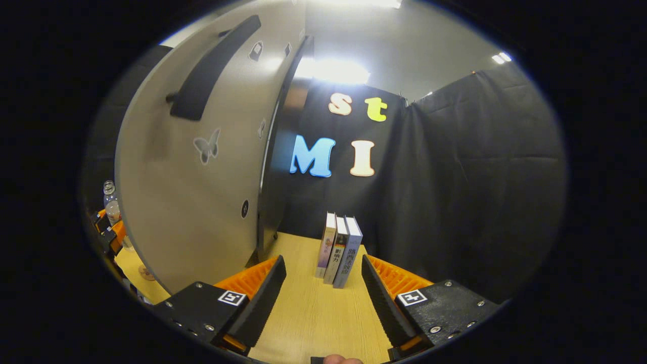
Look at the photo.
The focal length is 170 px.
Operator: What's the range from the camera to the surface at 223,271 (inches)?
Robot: 8.0 in from the camera.
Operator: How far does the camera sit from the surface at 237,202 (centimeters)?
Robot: It's roughly 25.7 cm from the lens.
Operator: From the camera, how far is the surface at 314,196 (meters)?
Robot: 0.916 m from the camera.
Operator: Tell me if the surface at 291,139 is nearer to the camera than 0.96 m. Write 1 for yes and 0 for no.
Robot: 1
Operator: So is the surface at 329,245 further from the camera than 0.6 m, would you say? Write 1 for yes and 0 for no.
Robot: 0
